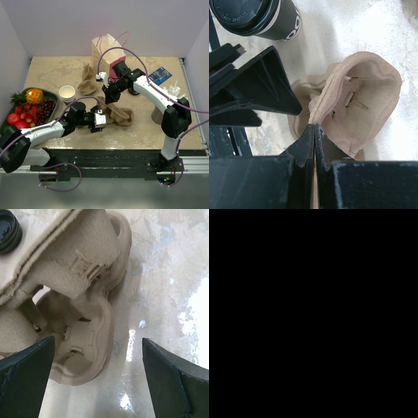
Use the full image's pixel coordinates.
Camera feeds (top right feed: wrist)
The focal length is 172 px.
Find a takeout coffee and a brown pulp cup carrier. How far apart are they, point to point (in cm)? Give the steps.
Takeout coffee: pixel (259, 17), depth ~ 18.4 cm
Brown pulp cup carrier: pixel (365, 96), depth ~ 19.2 cm
Difference across the image ~ 14.4 cm
Depth difference = 19.2 - 18.4 = 0.8 cm
Total distance = sqrt(difference across the image**2 + depth difference**2) = sqrt(14.4**2 + 0.8**2) = 14.4 cm
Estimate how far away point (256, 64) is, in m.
0.15
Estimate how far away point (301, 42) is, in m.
0.29
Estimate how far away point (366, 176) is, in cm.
3.2
